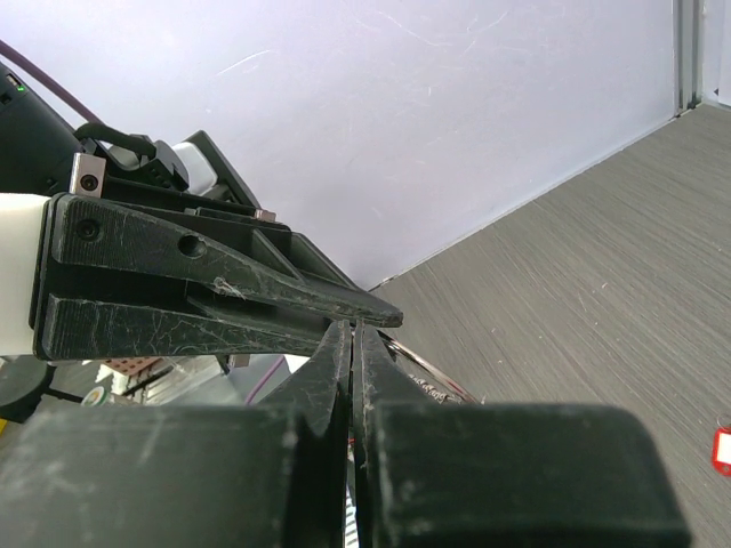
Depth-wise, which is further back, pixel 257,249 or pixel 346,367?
Pixel 257,249 is more distant.

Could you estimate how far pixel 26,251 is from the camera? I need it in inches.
It's roughly 5.9 inches from the lens.

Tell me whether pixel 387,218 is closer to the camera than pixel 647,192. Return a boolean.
false

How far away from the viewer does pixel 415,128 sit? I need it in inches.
About 30.0 inches from the camera.

